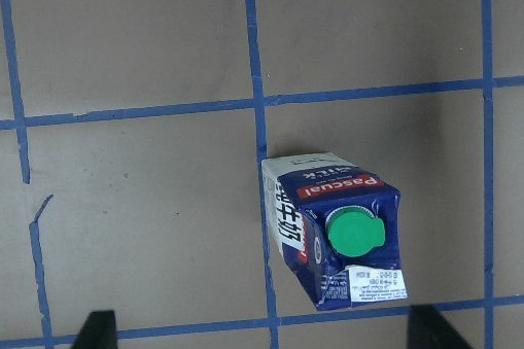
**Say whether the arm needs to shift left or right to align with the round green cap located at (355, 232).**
For the round green cap located at (355, 232), it's right.

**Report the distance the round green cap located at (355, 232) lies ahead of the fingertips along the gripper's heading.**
Around 14.8 cm forward.

